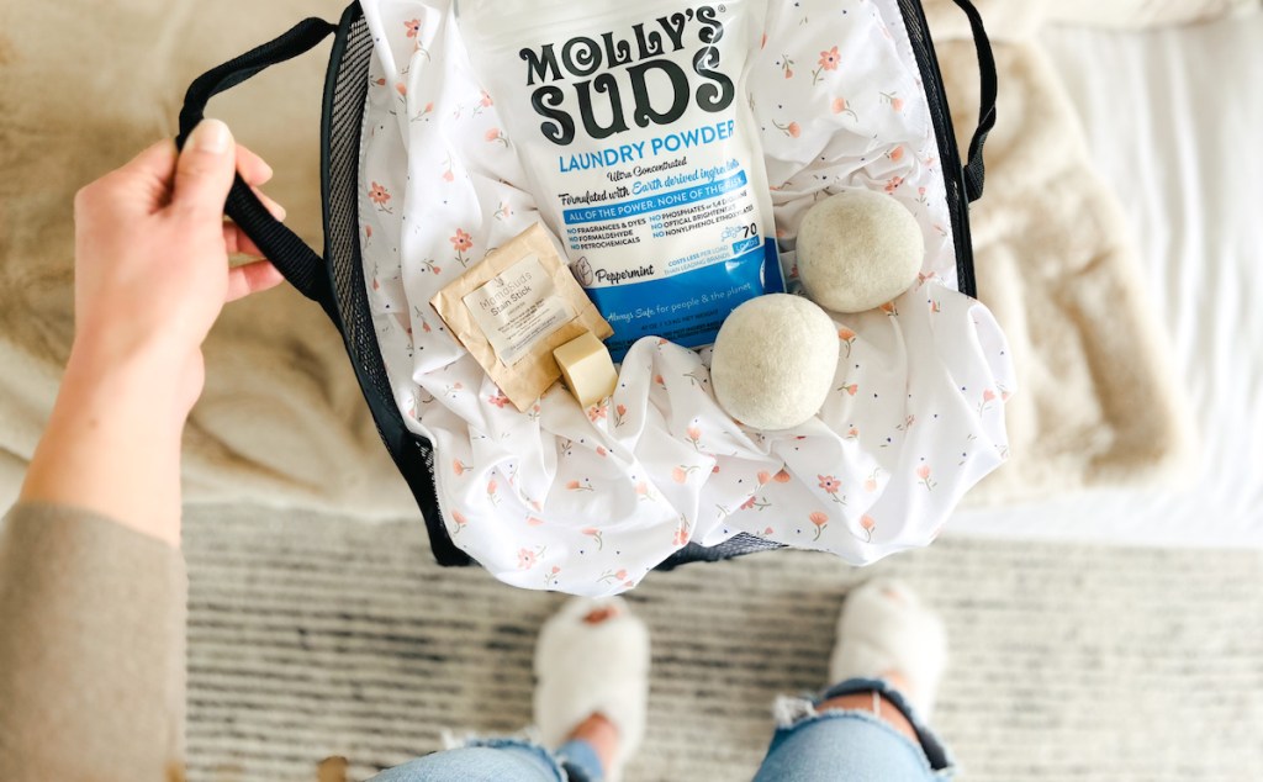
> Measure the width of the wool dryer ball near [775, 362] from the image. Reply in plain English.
It's about 6.7 centimeters across.
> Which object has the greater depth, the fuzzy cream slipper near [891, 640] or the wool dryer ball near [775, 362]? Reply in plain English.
Farther: the fuzzy cream slipper
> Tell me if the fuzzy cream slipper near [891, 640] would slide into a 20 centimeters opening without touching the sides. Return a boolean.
true
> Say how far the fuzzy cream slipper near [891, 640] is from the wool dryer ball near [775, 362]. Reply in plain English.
It comes to 37.6 centimeters.
